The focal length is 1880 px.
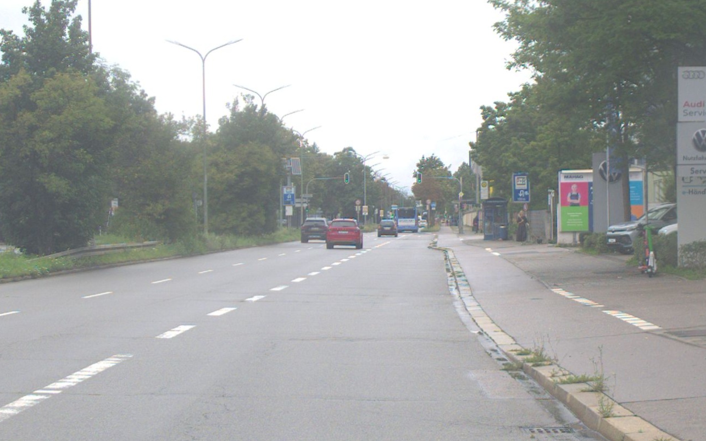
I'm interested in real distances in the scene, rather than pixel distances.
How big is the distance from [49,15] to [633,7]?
779 inches

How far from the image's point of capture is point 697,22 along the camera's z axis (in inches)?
1621

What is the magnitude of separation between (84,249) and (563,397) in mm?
40143

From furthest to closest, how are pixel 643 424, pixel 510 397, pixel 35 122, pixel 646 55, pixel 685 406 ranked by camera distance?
1. pixel 35 122
2. pixel 646 55
3. pixel 510 397
4. pixel 685 406
5. pixel 643 424

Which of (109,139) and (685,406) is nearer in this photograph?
(685,406)

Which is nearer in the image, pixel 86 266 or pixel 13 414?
pixel 13 414

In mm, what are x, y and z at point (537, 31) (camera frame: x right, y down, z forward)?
(4252, -4339, 43800)

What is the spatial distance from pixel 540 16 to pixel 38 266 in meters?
15.7

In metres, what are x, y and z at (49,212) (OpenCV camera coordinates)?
(-8.77, -0.24, 54.12)

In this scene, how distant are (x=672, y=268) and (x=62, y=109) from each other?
18475 mm

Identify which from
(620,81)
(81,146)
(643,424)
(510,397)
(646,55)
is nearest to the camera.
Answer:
(643,424)

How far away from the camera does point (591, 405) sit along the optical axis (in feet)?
54.8

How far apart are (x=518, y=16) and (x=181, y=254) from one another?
2551 centimetres

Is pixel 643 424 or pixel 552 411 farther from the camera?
pixel 552 411

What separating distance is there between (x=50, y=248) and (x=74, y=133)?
491cm

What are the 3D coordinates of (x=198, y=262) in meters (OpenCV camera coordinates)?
(-6.12, 1.66, 74.49)

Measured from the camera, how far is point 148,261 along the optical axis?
6464 centimetres

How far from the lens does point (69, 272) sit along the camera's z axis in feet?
165

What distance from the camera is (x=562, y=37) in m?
43.5

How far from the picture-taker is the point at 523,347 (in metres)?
25.7

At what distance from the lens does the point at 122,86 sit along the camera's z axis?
5585 cm

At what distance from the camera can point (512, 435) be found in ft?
49.8

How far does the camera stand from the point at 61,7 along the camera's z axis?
55.9m
